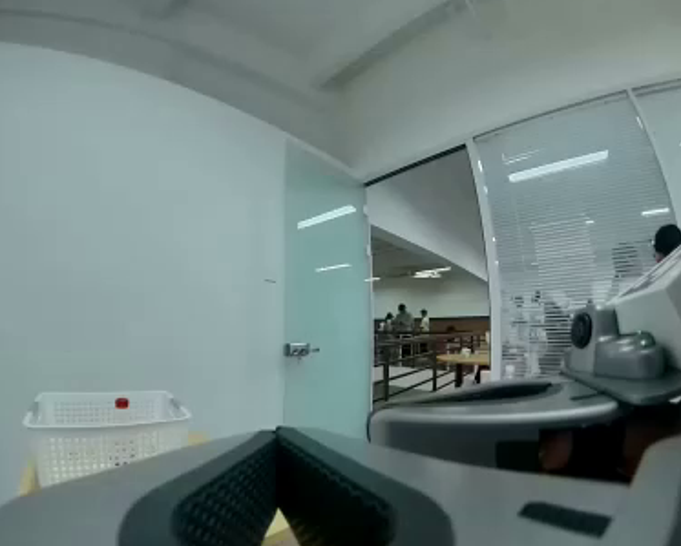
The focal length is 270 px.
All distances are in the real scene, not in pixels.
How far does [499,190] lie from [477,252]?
11.997 feet

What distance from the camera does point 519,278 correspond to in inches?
66.25

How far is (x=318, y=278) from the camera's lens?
1.91m

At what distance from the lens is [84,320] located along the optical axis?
823 mm

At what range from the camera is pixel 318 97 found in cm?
253.6

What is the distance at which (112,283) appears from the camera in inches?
36.92

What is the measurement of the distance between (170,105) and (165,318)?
3.945 ft

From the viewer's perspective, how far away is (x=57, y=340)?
0.72 metres

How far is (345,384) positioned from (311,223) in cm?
119.3

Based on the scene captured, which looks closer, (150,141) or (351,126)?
(150,141)

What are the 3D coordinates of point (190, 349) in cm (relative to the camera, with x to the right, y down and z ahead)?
(-72.6, 38.0, 118.7)

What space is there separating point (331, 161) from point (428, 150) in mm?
773

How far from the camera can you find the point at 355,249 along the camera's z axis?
2.24 meters

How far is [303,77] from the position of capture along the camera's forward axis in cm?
233.3

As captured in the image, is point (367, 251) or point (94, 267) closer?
point (94, 267)

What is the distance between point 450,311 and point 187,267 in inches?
193.29

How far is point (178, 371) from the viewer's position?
1.12 meters

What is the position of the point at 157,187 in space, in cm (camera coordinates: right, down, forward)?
(-88.5, -45.1, 115.4)

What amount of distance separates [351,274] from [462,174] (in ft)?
7.80

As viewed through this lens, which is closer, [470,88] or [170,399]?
[170,399]

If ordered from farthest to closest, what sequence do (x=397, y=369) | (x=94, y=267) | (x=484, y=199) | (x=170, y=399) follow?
(x=397, y=369) > (x=484, y=199) > (x=94, y=267) > (x=170, y=399)

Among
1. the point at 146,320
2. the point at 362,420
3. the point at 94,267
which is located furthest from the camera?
the point at 362,420

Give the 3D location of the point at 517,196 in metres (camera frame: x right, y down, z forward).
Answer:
(1.170, -0.502, 1.725)
